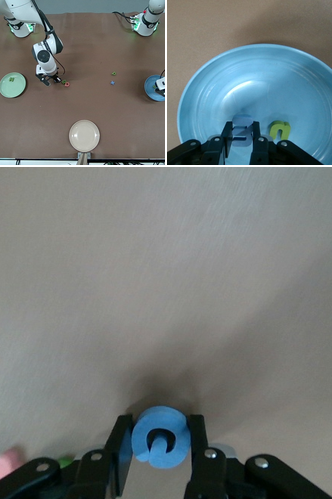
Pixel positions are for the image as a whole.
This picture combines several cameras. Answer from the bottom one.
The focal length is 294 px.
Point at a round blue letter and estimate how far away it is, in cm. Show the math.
Location: (159, 438)
Edges: (161, 406), (161, 468)
Span in the image = 468 - 406 = 62 px
Physical span ≈ 3.0 cm
Distance = focal length * physical span / span in the image = 294 * 3.0 / 62 = 14.2 cm
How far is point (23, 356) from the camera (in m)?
0.158
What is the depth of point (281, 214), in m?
0.150
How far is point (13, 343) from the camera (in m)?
0.157
